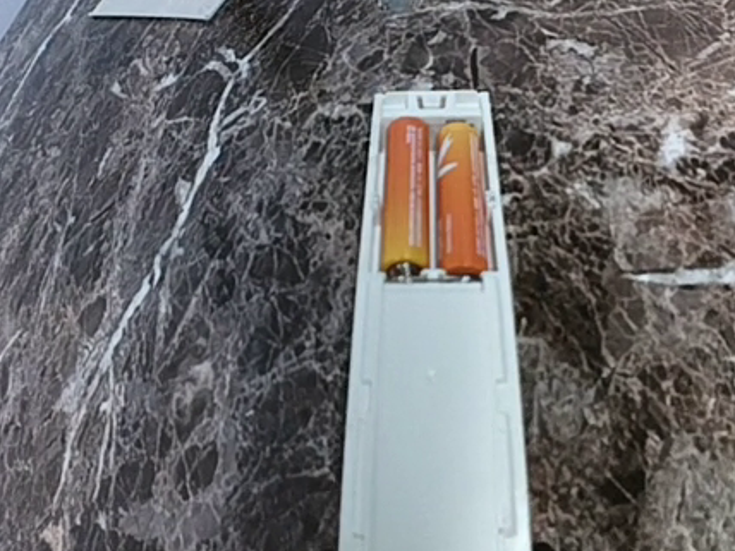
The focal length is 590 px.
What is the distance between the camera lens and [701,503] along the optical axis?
0.332ft

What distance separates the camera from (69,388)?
7.96 inches

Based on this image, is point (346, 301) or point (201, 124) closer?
point (346, 301)

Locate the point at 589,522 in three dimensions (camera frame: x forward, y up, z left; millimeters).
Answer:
(111, -53, -46)

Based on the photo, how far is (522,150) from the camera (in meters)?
0.154

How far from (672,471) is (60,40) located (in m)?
0.432

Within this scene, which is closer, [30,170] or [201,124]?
[201,124]

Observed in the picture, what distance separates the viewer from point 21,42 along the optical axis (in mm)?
414

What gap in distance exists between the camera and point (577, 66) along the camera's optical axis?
15.7 cm

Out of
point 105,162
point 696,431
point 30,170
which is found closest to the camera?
point 696,431

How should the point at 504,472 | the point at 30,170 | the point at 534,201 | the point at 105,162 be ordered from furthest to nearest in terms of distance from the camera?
the point at 30,170, the point at 105,162, the point at 534,201, the point at 504,472

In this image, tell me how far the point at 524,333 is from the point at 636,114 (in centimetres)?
6.7

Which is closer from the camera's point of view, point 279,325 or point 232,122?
point 279,325

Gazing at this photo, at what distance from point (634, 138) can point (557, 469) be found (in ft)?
0.282

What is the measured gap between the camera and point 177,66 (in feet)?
0.841

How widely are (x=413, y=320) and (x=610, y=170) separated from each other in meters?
0.073

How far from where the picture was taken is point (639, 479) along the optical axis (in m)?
0.109

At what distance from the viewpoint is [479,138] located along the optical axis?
13.2cm

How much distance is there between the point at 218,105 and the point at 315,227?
0.280ft

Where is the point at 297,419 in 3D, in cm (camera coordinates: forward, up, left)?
(15.3, -3.8, 1.9)

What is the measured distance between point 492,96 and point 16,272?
23.4 cm

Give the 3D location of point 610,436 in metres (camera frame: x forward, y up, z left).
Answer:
(0.116, -0.035, -0.052)

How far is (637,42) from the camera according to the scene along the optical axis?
15.0 cm
